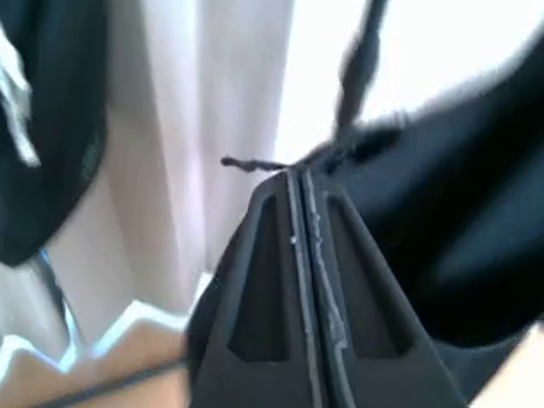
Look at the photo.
Query: If I'm looking through this camera, how far away is point (150, 391)? Roughly is fine. Answer in a sentence.
Result: The camera sees point (150, 391) at a depth of 46in.
Query: What distance is there between point (88, 281) and point (45, 353)? Roughly is fine. Answer in a sentence.
Result: The actual distance between point (88, 281) and point (45, 353) is close to 11in.
Query: Judging by depth only, is point (7, 262) nearer to the viewer than point (300, 57)? Yes or no?
Result: Yes
Query: Ranking point (88, 281) and point (45, 353) by distance from the camera, which comes out farther? Answer in a sentence.
Result: Of point (88, 281) and point (45, 353), the camera is farther from point (45, 353).
Query: please estimate depth for point (152, 26)
Roughly is fine. Answer in a sentence.
Result: Point (152, 26) is at a depth of 25in.
Query: What's the distance to point (147, 222) from the camera position? Roughly is fine. Answer in a sentence.
Result: The range from the camera to point (147, 222) is 37in.
